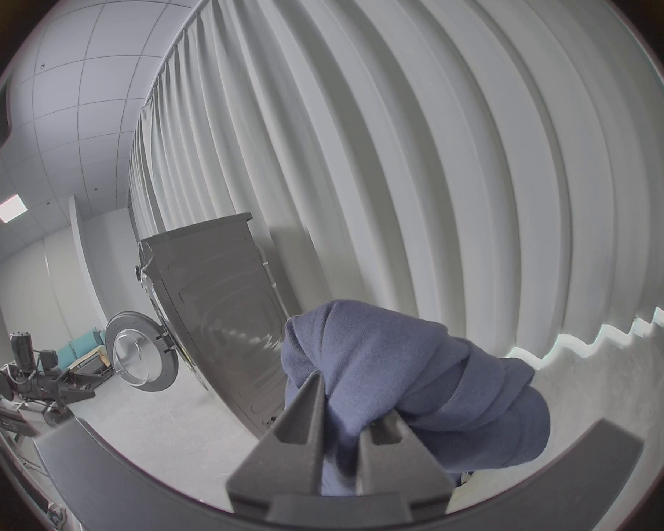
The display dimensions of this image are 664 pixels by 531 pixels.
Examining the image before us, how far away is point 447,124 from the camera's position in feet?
1.385

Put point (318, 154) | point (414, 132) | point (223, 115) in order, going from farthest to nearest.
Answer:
point (223, 115), point (318, 154), point (414, 132)

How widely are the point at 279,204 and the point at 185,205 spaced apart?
3.478 feet

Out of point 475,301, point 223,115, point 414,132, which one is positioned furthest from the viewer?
point 223,115

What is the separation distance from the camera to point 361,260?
77.7cm

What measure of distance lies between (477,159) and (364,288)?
24.65 inches

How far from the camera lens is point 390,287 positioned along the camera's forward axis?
659mm

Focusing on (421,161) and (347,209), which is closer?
(421,161)

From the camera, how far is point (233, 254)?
620 mm

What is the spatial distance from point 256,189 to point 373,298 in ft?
2.358

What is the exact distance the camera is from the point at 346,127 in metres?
0.540

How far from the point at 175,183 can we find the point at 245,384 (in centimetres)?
162.4

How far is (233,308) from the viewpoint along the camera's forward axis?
586 mm

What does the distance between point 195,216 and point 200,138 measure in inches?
22.14

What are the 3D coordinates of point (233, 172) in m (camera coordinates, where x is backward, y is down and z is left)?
(-0.874, -0.491, 0.512)

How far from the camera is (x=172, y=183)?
1.240 m

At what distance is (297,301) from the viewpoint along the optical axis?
943 mm

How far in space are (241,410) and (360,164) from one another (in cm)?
91.7

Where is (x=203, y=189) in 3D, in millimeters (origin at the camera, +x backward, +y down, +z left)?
(-1073, -507, 849)

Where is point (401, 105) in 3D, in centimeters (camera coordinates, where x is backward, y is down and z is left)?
(-44.7, -48.0, -20.3)

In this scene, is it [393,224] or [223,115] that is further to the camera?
[223,115]

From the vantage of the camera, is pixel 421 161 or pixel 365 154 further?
pixel 365 154

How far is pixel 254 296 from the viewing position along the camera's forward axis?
661 millimetres
